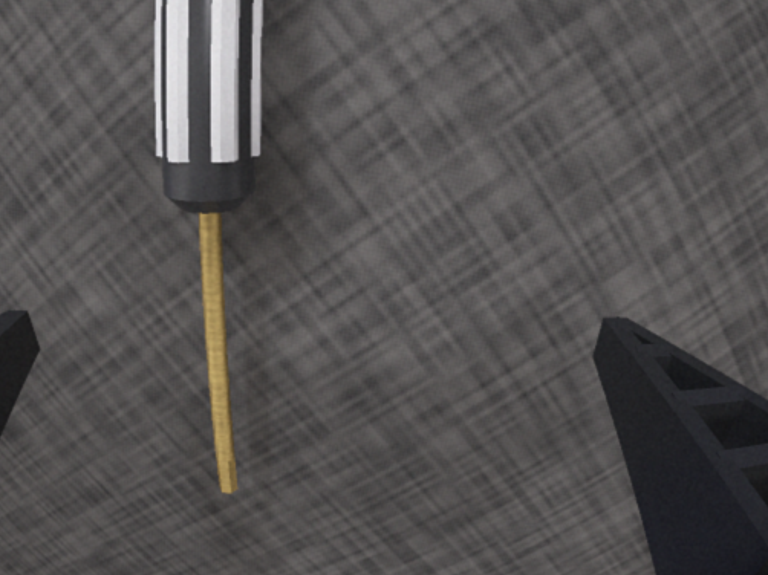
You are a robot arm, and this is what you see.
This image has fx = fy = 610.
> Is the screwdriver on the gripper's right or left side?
left
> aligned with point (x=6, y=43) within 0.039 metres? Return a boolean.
false
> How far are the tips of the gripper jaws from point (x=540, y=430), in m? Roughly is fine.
0.07
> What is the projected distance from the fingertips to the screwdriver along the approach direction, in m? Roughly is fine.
0.02
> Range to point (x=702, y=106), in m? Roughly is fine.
0.11
